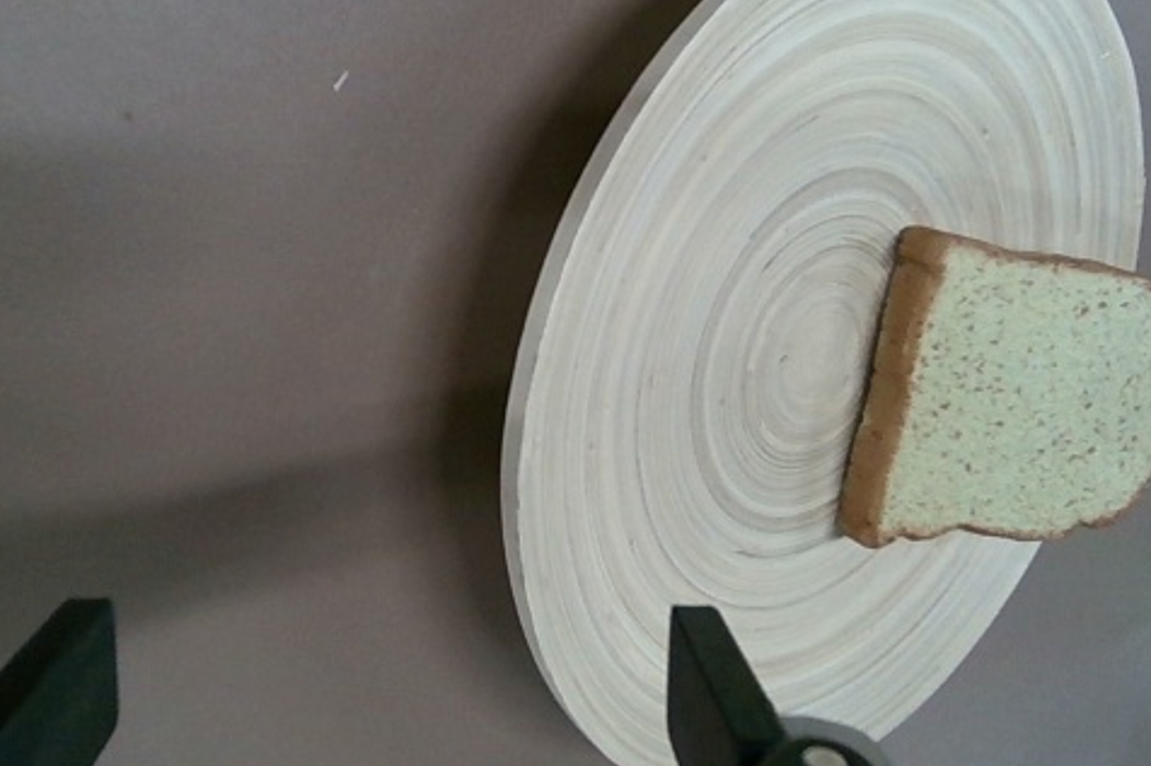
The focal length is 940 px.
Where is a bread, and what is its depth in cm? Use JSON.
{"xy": [1031, 373], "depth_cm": 34.1}
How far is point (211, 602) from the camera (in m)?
0.238
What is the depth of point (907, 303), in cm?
32.7
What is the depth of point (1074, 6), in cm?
31.0
